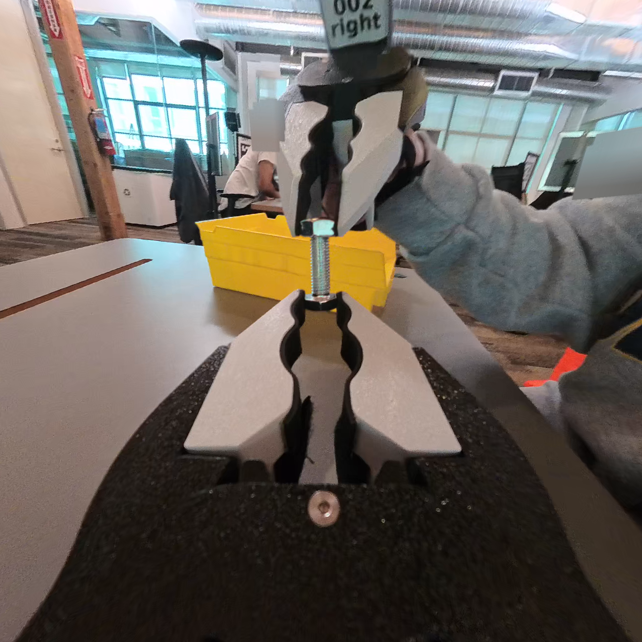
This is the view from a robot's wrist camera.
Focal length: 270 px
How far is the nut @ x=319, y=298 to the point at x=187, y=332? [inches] 9.7 inches
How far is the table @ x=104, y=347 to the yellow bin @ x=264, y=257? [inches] 8.8 inches
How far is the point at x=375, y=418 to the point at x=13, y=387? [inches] 12.1 inches
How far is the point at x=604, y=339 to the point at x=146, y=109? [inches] 267.2 inches
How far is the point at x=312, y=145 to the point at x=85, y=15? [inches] 225.3 inches
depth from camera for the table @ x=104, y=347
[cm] 27.9 centimetres
